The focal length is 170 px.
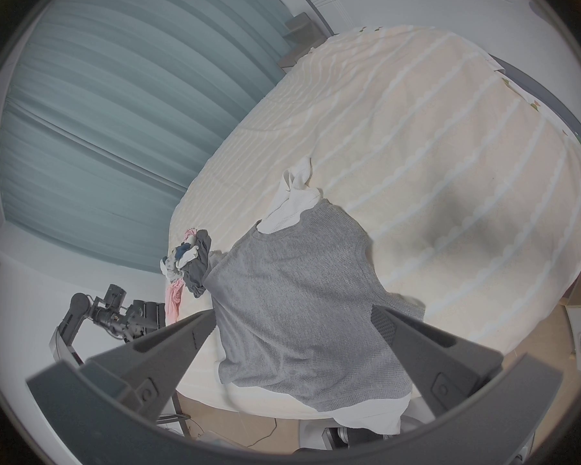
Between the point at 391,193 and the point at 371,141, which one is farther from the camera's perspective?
the point at 371,141

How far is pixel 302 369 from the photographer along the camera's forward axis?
10.60 inches

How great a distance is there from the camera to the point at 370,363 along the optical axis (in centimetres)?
20.7

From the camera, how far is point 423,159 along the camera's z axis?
9.52 inches

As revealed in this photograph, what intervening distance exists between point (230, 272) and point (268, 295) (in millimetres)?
179

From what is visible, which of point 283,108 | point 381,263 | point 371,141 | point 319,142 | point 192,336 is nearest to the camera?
point 192,336

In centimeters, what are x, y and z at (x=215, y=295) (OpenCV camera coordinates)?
(-26.1, 21.8, 53.0)

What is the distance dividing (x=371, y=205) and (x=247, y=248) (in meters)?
0.348

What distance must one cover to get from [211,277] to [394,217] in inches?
22.99

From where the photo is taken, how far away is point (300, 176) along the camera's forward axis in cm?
40.8

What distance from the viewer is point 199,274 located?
61.2 centimetres

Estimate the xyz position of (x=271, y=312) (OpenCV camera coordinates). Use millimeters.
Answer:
(-44, 185, 364)

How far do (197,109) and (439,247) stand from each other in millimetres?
1578

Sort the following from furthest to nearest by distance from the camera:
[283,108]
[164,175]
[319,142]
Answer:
[164,175]
[283,108]
[319,142]

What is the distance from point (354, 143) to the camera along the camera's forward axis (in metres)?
0.347

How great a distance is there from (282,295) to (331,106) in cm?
53.9

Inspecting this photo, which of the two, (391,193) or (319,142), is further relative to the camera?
(319,142)

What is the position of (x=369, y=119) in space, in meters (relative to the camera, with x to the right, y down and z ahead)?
(0.187, -0.264, 0.319)

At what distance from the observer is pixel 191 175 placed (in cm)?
137.7

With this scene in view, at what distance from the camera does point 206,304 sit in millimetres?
582

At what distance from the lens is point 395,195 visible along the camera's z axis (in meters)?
0.272

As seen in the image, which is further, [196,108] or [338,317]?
[196,108]

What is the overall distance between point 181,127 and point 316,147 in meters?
1.279
